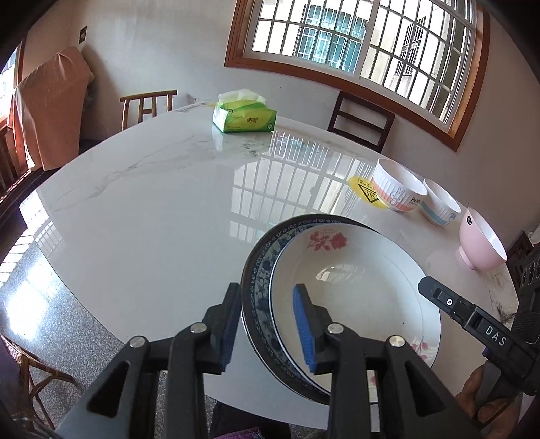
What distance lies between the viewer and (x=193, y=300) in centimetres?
16.5

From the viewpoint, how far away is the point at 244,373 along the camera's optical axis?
13.0 cm

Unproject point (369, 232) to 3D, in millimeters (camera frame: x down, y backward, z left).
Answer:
(-1, -210, -114)

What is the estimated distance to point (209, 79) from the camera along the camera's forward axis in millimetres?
995

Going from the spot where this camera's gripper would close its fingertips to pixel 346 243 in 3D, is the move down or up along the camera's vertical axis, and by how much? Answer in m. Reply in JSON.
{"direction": "up", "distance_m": 0.024}

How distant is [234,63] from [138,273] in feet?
4.179

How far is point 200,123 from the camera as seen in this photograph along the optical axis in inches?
18.37

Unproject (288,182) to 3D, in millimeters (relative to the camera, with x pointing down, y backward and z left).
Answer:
(-81, -321, -36)

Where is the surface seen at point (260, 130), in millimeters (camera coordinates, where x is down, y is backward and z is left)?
(-249, -457, 14)

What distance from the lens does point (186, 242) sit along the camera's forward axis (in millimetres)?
206

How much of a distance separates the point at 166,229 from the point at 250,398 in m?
0.188

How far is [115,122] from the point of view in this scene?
1.317 meters

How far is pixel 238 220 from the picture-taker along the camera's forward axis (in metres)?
0.242

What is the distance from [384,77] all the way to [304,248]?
138.4cm

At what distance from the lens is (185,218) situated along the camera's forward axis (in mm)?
229

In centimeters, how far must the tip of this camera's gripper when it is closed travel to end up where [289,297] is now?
3.5

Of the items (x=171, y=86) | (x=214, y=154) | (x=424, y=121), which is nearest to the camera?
(x=214, y=154)

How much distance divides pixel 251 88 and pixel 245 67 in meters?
0.147

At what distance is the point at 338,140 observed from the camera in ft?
1.795

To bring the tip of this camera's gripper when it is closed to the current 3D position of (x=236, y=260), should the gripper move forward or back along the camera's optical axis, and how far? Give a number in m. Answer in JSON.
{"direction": "forward", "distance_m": 0.072}

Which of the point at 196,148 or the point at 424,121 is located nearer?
the point at 196,148

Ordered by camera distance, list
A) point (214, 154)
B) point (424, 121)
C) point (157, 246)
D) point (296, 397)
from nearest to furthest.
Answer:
1. point (296, 397)
2. point (157, 246)
3. point (214, 154)
4. point (424, 121)

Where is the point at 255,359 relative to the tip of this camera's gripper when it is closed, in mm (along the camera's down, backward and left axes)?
(63, -9, 8)

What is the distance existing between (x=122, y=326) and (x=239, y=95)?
0.494 metres

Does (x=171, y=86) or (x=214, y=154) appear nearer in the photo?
(x=214, y=154)

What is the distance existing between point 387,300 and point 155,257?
0.243 meters

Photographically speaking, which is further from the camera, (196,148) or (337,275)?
(196,148)
